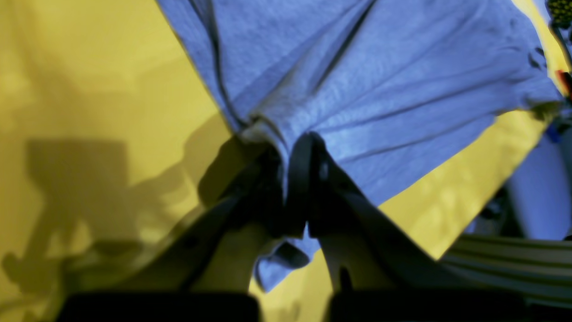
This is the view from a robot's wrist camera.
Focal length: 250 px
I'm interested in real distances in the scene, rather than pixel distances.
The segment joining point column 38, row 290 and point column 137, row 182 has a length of 0.065m.
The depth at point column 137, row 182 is 0.139m.
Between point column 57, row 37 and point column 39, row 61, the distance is 0.015m.
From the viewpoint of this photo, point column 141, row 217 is 0.138m away.
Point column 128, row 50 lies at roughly 0.143m from the camera.
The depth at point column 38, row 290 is 0.118m.
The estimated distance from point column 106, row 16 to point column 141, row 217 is 0.111m.
